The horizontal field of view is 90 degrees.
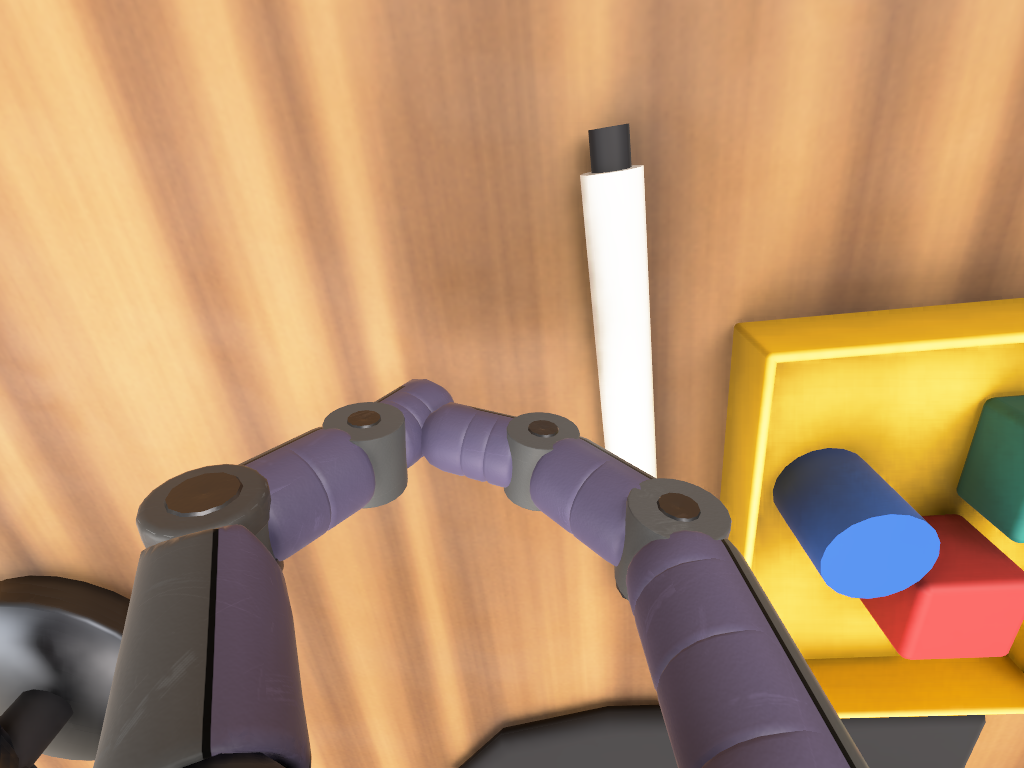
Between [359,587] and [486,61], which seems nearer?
[486,61]

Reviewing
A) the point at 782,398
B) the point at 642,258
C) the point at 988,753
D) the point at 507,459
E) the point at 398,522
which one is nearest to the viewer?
the point at 507,459

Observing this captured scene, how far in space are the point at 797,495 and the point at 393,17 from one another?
6.98 inches

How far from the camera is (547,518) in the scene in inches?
7.49

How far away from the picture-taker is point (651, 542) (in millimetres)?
84

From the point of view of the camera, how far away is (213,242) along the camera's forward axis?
0.494 feet

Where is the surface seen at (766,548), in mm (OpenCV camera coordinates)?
(94, 61, 189)

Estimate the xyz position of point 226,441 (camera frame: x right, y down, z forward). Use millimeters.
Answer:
(-101, 20, 181)

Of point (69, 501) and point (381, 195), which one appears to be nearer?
point (381, 195)

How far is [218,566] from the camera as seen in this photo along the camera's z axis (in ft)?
0.232

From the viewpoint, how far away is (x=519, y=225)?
14.5 centimetres

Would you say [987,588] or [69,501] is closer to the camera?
[987,588]

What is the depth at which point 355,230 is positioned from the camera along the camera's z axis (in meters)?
0.147

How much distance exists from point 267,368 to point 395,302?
50mm

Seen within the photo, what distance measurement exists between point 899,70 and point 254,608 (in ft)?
0.580

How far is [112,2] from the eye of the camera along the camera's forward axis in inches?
4.95

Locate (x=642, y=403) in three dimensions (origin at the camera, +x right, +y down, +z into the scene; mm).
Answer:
(38, 6, 151)

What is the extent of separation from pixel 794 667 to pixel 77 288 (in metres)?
0.205

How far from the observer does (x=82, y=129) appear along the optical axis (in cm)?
13.9

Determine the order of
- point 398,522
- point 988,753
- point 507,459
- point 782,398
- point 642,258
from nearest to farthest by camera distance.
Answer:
1. point 507,459
2. point 642,258
3. point 782,398
4. point 398,522
5. point 988,753

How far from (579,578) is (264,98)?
190 mm

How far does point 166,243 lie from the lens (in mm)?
151

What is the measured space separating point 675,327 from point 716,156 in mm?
48
